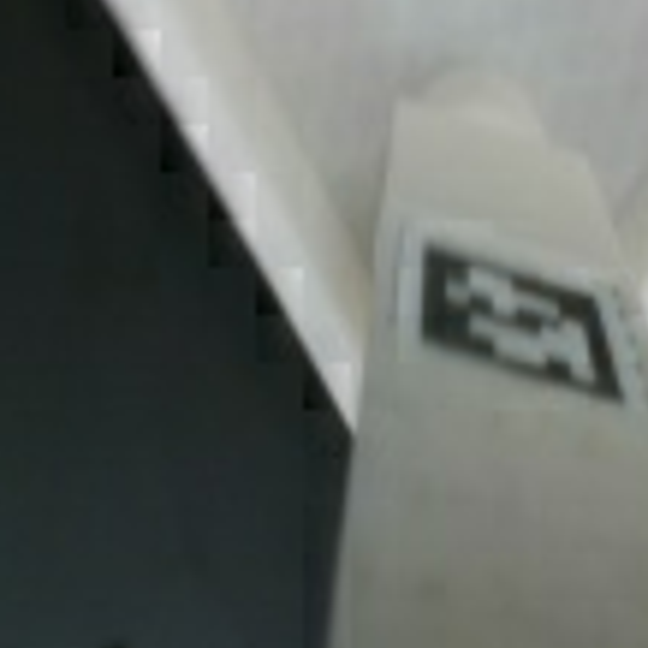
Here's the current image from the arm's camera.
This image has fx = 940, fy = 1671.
Is distance camera to the spot at (169, 145) smaller than 10 cm? Reply YES or NO.
NO
How far off is the spot at (419, 127) from whoever took this picture? No need to be exact.
Roughly 14 cm.
Is the gap between the camera and the spot at (240, 68) smaller than 10 cm? Reply YES or NO.
NO
Which object lies further away from the lens, the spot at (264, 109) or the spot at (496, 395)?
The spot at (264, 109) is more distant.
